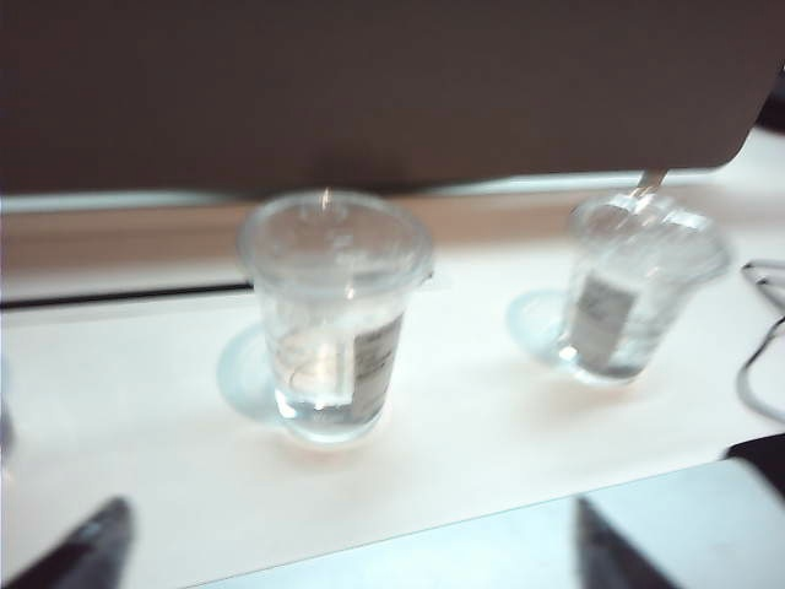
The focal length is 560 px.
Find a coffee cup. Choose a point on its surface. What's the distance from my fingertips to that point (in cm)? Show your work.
Where the fingertips would meet: pixel (348, 519), depth ≈ 9.5 cm
Coffee cup: pixel (333, 320), depth ≈ 25.2 cm
Ahead = object depth - fingertip depth = 25.2 - 9.5 = 15.7 cm
Right of the fingertips ≈ -2.2 cm
Down from the fingertips ≈ -2.7 cm
Total distance = sqrt(ahead^2 + right^2 + down^2) = sqrt(15.7^2 + (-2.2)^2 + (-2.7)^2) = 16.1 cm
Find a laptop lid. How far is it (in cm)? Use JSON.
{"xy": [514, 554], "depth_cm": 25.7}
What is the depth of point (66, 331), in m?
0.381
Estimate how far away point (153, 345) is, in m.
0.377
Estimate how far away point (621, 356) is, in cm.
37.0
